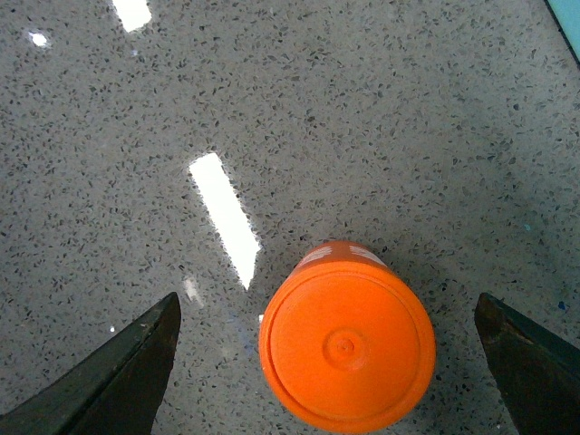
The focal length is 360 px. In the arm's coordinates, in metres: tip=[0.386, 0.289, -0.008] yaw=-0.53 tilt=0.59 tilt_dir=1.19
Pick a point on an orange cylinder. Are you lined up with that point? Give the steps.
Orange cylinder: at (347, 337)
Spot straight below the gripper: (318, 302)
Gap right in the image ≈ 0.008 m
Gap up in the image ≈ -0.007 m
Image right, in the arm's axes = (cos(yaw), sin(yaw)) = (cos(-0.53), sin(-0.53)) = (0.863, -0.506)
Image up, in the arm's axes = (-sin(yaw), cos(yaw)) = (0.506, 0.863)
Move = gap right * image right + gap up * image up = 0.008 * (0.863, -0.506) + (-0.007) * (0.506, 0.863) = (0.003, -0.010) m
Goal = tip + move = (0.386, 0.289) + (0.003, -0.010) = (0.389, 0.279) m
Distance to move = sqrt(0.003^2 + (-0.010)^2) = 0.010 m
Lined up (within 0.02 m)? 0.010 < 0.02, so yes
